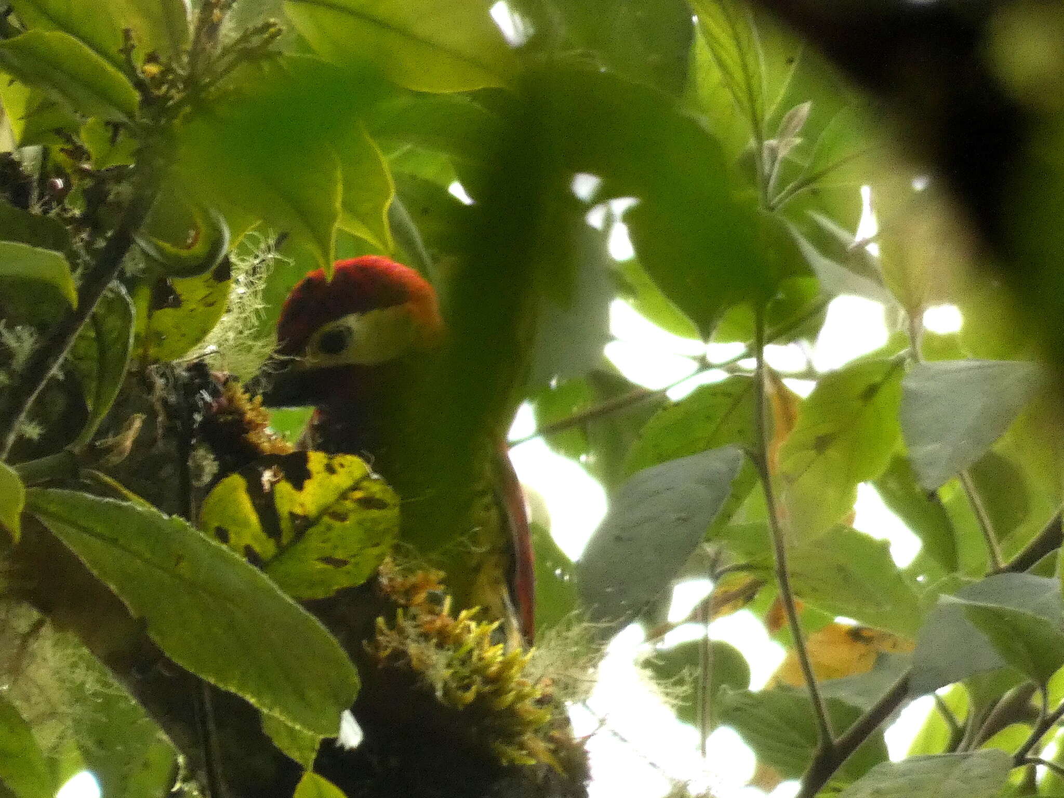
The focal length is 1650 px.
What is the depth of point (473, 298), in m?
0.294
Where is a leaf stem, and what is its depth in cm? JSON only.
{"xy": [782, 543], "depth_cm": 56.9}
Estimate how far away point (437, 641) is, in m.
0.502
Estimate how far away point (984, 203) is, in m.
0.303
